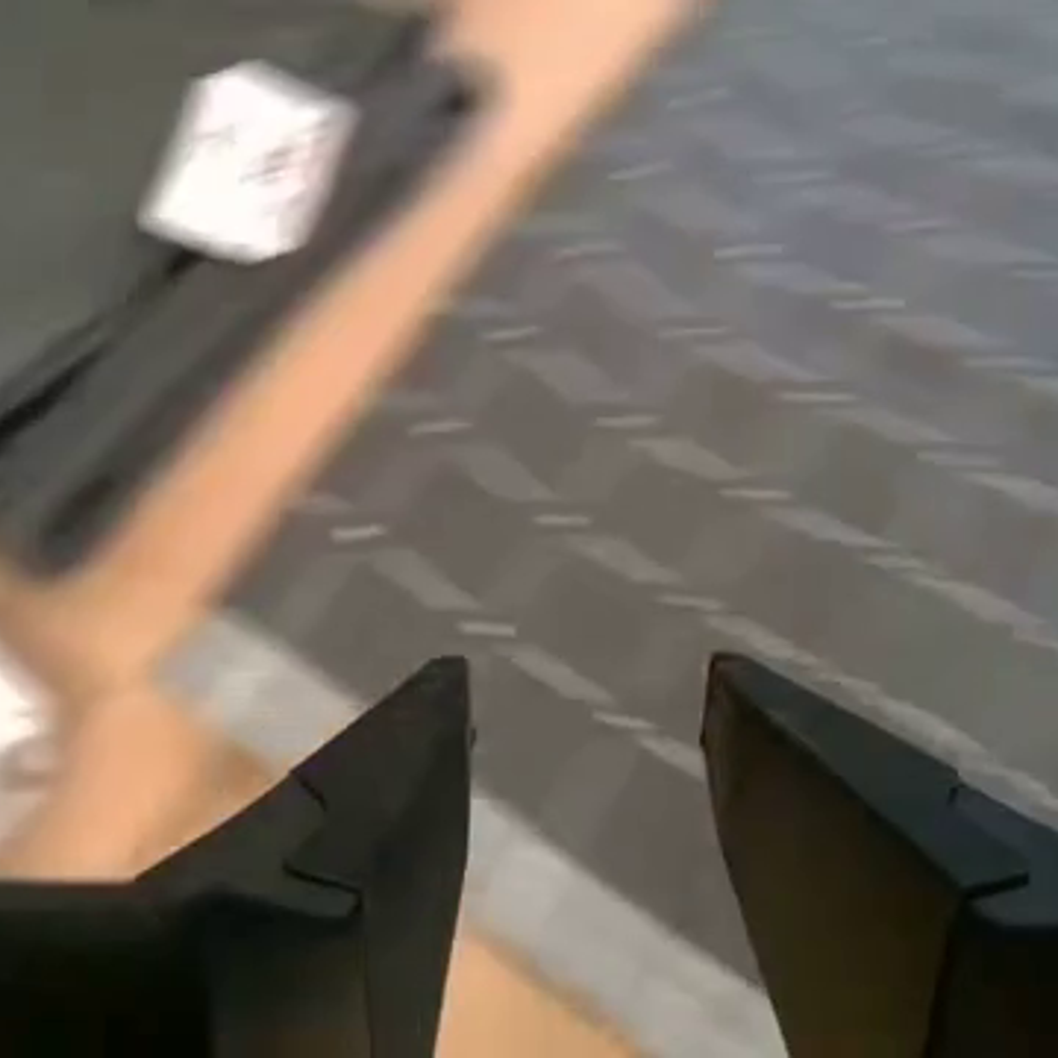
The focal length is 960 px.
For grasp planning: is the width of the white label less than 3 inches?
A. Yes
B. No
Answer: A.
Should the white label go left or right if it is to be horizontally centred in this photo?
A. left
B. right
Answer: B.
